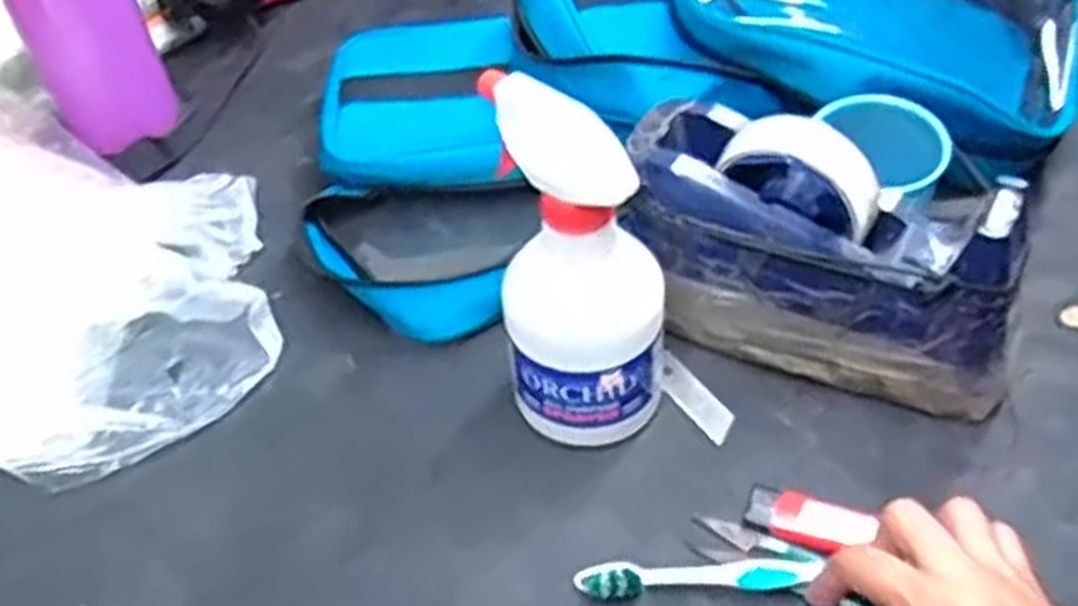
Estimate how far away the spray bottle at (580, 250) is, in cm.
50.2
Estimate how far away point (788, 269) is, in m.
0.511
